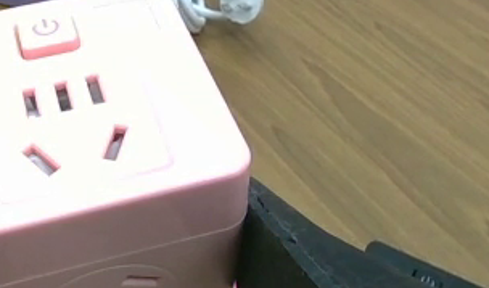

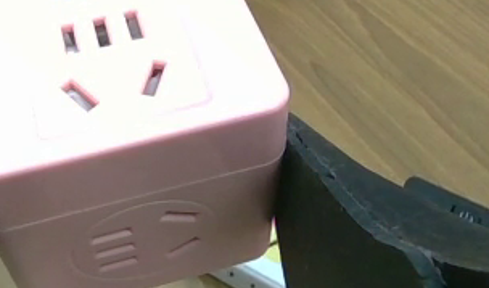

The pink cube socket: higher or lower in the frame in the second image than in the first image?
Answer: Higher
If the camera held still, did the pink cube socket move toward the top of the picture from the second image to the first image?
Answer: No
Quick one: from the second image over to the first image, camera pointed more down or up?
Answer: Up
